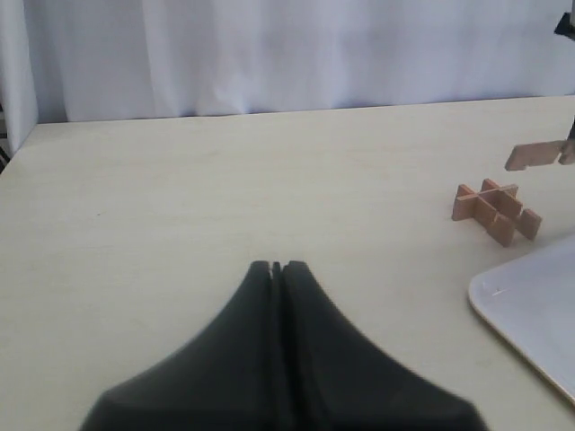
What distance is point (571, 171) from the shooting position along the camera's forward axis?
51.8 cm

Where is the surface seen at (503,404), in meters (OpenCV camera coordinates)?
(0.137, 0.131, 0.281)

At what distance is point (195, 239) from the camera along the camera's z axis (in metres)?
0.429

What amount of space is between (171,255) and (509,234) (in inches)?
12.26

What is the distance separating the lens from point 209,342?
7.5 centimetres

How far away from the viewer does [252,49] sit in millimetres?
625

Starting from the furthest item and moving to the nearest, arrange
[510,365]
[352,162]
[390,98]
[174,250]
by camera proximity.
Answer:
[390,98] > [352,162] > [174,250] > [510,365]

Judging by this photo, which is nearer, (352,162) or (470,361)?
(470,361)

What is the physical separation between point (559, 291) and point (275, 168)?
31.4cm

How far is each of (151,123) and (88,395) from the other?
43.3 centimetres

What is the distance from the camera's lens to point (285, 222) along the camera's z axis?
448 millimetres

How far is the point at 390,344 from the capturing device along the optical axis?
1.057 feet

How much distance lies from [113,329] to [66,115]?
1.415 feet

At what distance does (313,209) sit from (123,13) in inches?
14.44

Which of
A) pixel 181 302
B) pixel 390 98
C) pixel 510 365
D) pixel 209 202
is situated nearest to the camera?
pixel 510 365

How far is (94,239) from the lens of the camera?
17.06 inches

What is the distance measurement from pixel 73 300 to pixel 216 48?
392 mm

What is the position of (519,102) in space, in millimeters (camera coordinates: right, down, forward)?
(366, -146, 700)

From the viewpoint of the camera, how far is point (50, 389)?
0.983ft

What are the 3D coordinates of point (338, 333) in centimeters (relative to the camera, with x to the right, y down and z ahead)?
(1.0, 2.5, 8.1)

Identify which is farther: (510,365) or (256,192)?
(256,192)

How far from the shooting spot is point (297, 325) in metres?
0.084

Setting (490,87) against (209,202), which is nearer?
(209,202)
